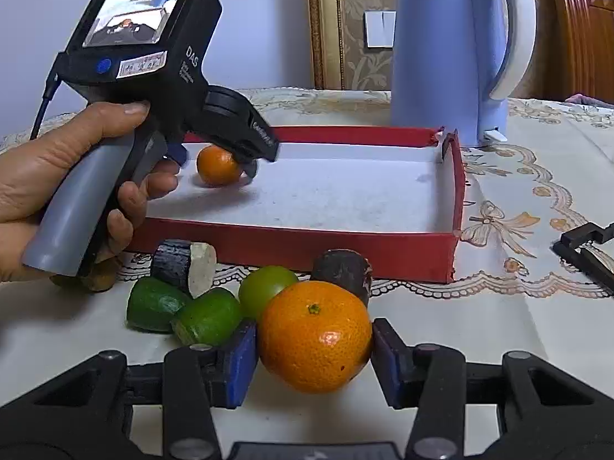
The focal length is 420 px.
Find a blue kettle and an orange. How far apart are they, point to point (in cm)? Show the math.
Blue kettle: at (458, 67), depth ≈ 40.9 cm
Orange: at (314, 330), depth ≈ 12.5 cm
Offset in the image plane ≈ 26.0 cm
Depth offset = 40.9 - 12.5 = 28.4 cm
Straight-line distance = √(offset in the image plane² + depth offset²) = √(26.0² + 28.4²) = 38.5 cm
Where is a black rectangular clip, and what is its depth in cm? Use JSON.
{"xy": [569, 248], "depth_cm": 25.9}
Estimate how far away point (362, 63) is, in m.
0.955
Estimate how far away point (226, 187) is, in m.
0.381
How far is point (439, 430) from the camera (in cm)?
6.1
